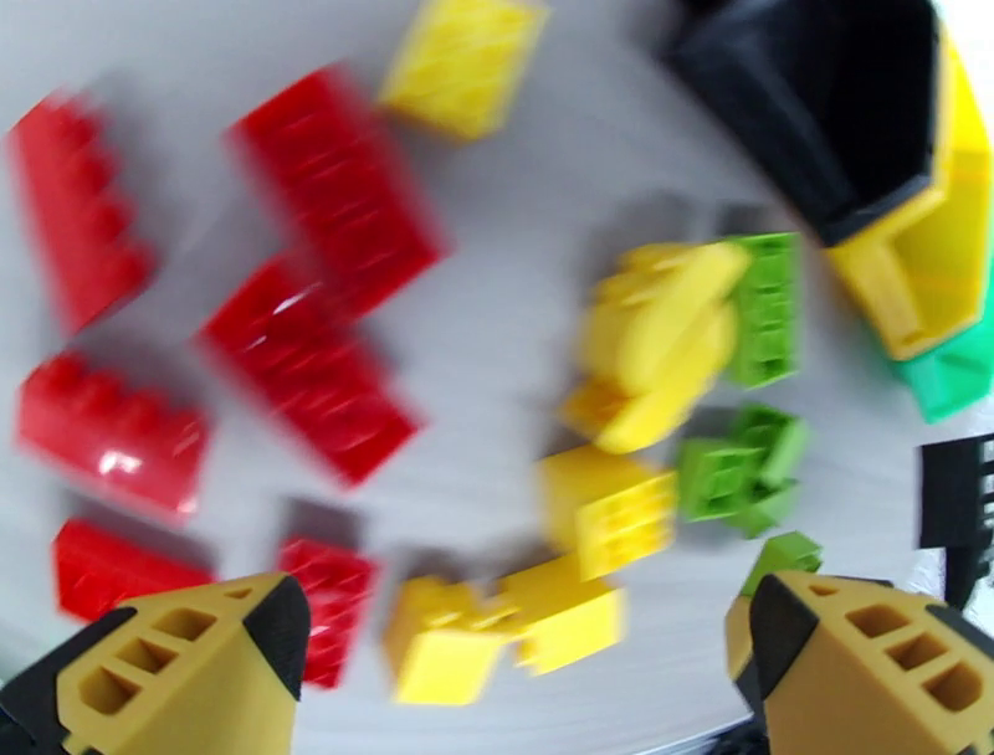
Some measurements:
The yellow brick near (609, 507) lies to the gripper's right.
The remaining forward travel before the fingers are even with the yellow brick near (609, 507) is 7 centimeters.
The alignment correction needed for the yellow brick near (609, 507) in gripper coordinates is 3 centimeters right and 3 centimeters down.
